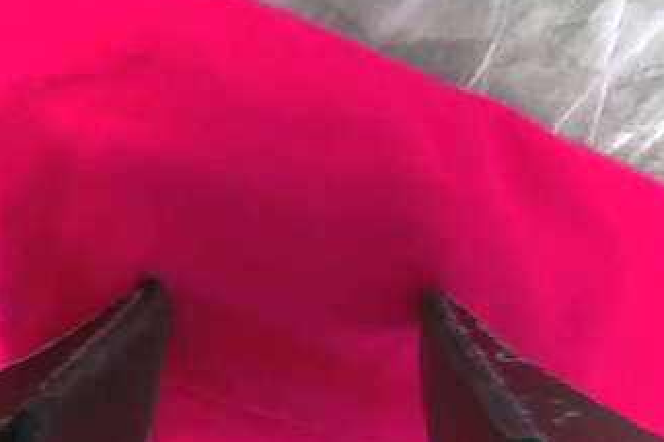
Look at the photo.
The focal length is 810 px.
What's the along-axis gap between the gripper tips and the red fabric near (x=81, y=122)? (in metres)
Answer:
~0.012 metres
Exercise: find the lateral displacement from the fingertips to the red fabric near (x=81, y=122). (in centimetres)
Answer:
left: 3.3 centimetres
